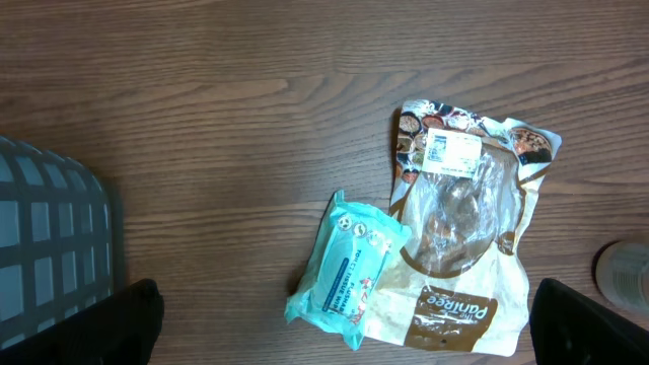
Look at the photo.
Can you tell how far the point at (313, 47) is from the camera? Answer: 12.9in
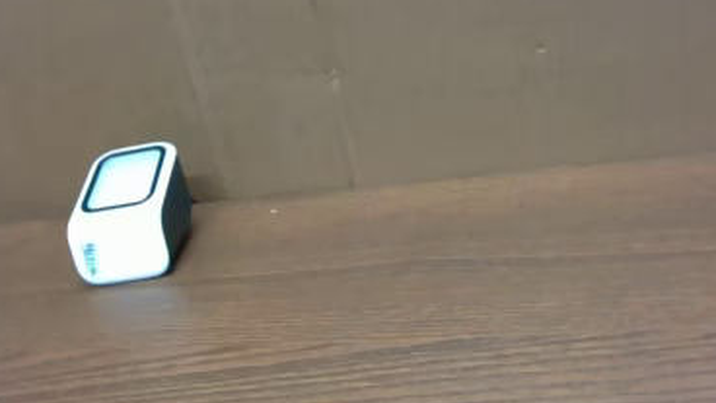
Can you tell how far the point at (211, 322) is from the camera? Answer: 18.6in
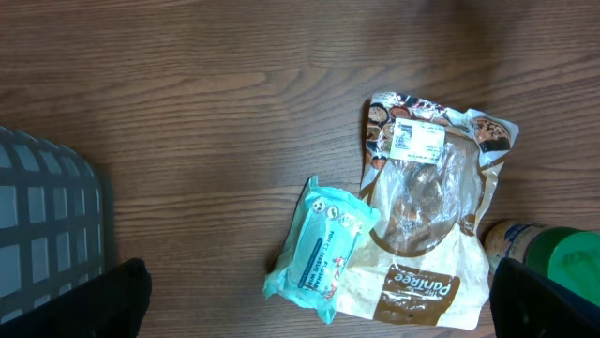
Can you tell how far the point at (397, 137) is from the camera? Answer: 11.7in
